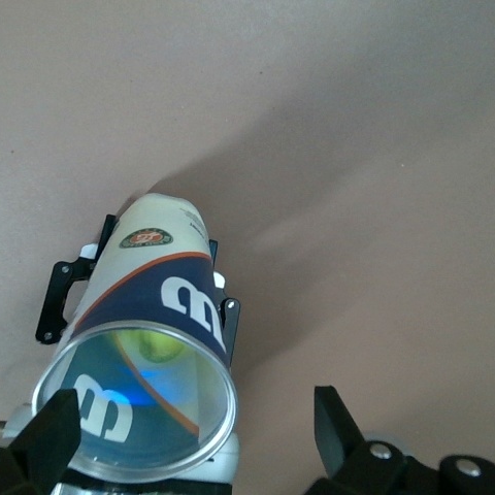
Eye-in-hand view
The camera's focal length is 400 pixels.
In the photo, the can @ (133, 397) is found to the left of the gripper.
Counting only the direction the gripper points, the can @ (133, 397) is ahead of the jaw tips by 0.7 centimetres.
